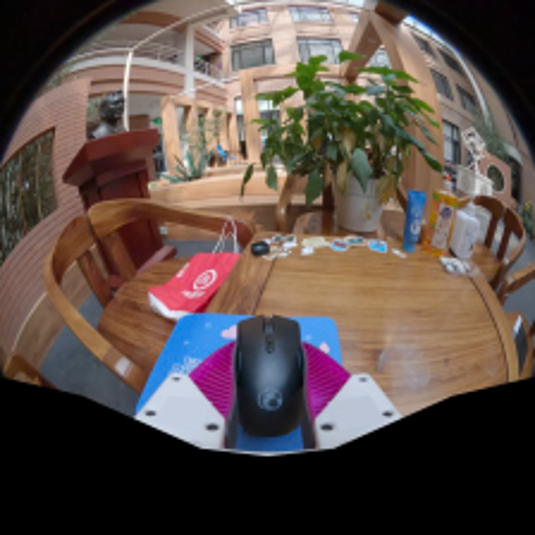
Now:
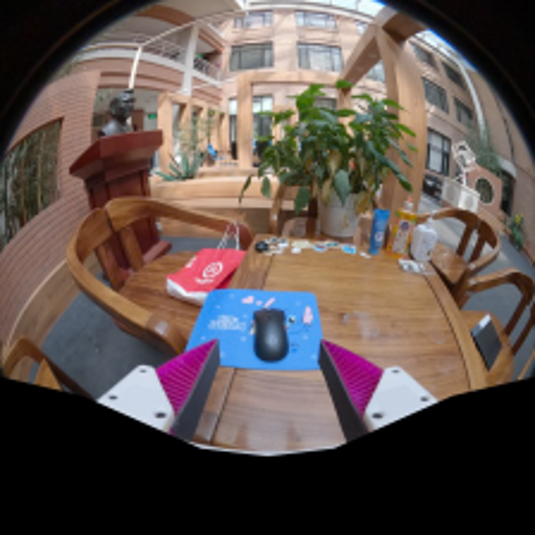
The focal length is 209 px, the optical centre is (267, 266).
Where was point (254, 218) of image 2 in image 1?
[263, 215]
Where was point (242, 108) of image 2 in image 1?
[247, 106]
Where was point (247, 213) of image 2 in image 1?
[256, 211]
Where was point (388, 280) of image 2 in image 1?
[433, 288]
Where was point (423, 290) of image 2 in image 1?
[474, 299]
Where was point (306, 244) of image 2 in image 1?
[321, 242]
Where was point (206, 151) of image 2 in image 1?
[215, 152]
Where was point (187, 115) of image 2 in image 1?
[193, 117]
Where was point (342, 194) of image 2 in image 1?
[362, 178]
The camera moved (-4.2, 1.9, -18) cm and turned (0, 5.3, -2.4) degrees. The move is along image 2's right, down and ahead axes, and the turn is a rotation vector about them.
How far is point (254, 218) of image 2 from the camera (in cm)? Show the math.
In image 1: (263, 215)
Lens distortion: small
Corrected for the turn = (263, 215) rotated by (0, -5.3, 2.4) degrees = (246, 214)
Disparity in x = 246 - 254 = -8 px, too small to triangulate
Depth: about 181.0 cm
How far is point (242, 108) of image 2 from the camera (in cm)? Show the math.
In image 1: (247, 106)
Lens distortion: too large to triangulate
Depth: about 354.7 cm
